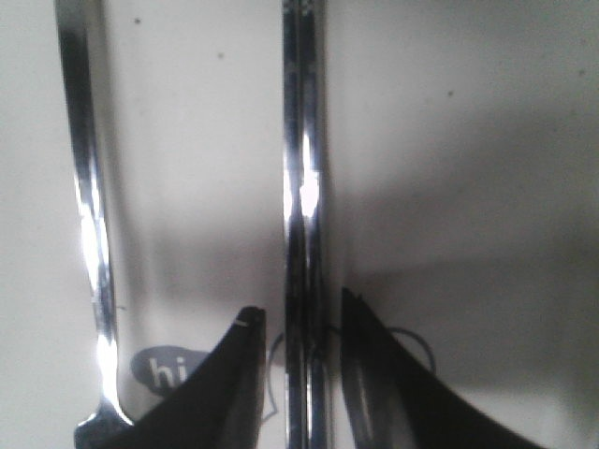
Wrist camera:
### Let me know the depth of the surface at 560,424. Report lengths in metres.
0.128 metres

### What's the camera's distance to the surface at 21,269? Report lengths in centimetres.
13.7 centimetres

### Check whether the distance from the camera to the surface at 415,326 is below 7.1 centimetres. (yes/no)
no

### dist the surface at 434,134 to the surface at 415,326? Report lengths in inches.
2.0 inches

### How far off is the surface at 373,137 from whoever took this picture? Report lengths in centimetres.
11.5 centimetres

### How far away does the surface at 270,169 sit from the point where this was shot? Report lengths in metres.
0.120 metres

